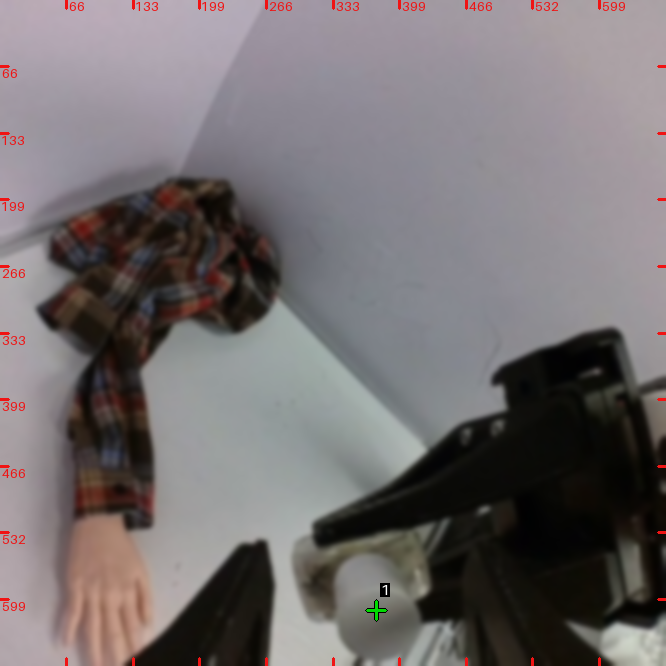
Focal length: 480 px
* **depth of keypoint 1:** 80 mm.
